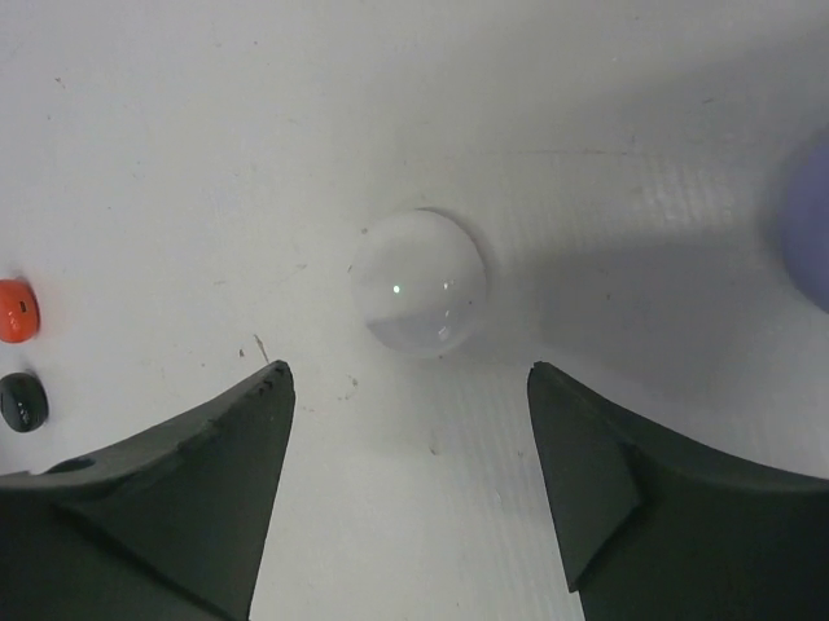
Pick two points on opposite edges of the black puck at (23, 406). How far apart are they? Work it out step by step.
Actual size ≈ 4.6 cm
Endpoints: (23, 373), (23, 431)
Apparent size = 431 - 373 = 58 px
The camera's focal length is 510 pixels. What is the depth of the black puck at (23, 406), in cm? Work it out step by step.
Depth = focal length * actual size / apparent size = 510 * 4.6 / 58 = 40.4 cm
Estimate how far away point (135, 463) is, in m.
0.075
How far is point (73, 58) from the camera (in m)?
0.285
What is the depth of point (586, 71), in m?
0.140
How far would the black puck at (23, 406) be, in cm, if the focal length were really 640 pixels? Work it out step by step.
Depth = focal length * actual size / apparent size = 640 * 4.6 / 58 = 50.8 cm
